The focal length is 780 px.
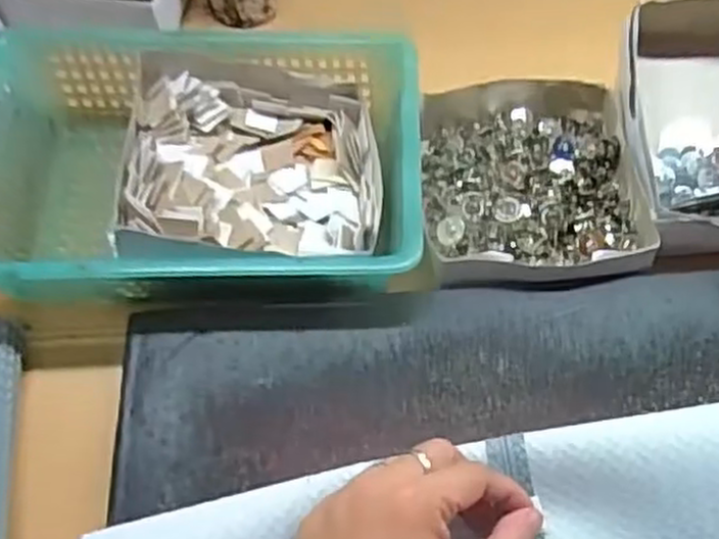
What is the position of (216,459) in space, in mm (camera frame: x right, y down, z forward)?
(-69, 96, 400)

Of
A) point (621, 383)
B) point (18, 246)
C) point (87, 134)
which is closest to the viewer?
point (621, 383)

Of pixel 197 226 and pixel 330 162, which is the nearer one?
pixel 197 226

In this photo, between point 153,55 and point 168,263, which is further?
point 153,55

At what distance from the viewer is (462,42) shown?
2.165 ft

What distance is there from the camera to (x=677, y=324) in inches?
16.48

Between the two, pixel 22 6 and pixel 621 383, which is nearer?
pixel 621 383

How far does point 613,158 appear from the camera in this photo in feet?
1.640

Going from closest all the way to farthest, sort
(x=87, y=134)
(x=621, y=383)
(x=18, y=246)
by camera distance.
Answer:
(x=621, y=383) → (x=18, y=246) → (x=87, y=134)

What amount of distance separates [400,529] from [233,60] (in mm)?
312

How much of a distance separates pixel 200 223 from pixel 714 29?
334 millimetres

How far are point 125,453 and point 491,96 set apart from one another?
12.20 inches

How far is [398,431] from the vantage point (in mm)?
401

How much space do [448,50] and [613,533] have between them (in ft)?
1.434

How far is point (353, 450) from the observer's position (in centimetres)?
39.6

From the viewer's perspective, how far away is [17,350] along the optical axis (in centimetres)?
45.6

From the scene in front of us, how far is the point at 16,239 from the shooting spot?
486 mm

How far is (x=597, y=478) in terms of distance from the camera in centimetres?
35.8

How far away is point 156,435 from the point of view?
0.409m

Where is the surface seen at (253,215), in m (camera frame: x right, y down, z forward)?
(-0.055, -0.027, 0.458)

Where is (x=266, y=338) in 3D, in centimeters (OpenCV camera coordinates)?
(-4.8, 3.8, 43.5)

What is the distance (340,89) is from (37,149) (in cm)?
18.3

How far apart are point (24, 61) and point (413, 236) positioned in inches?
10.26
